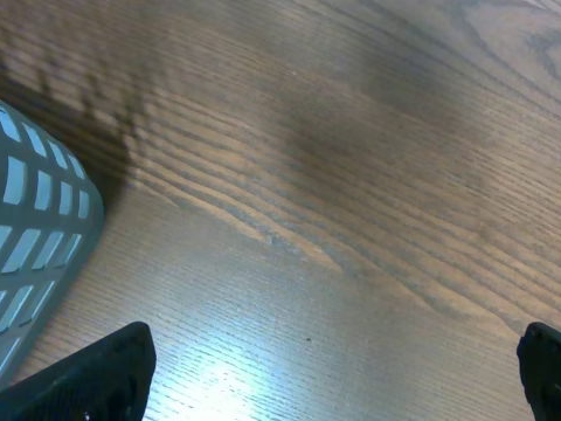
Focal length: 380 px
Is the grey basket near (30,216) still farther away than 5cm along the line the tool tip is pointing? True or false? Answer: true
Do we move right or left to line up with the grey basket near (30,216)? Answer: I'd say left.
